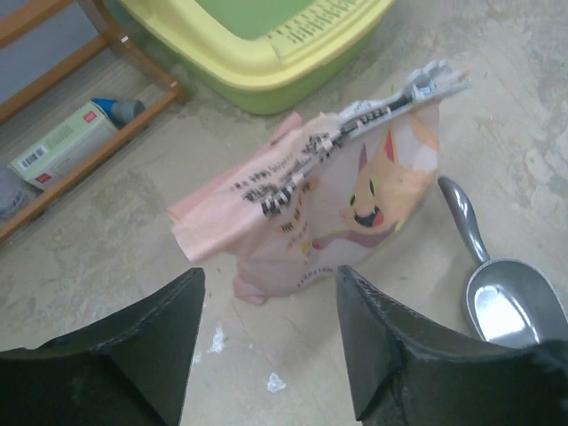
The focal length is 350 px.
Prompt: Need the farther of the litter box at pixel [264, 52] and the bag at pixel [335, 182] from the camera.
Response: The litter box.

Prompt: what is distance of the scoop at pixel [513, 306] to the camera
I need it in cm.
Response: Approximately 33.7 centimetres.

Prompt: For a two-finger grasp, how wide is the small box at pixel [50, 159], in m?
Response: Approximately 0.044 metres.

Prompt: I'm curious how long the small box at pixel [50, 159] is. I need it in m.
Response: Approximately 0.111 metres.

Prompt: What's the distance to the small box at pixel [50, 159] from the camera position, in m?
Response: Approximately 0.381 metres.

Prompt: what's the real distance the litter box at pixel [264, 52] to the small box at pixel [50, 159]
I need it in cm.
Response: Approximately 26.5 centimetres.

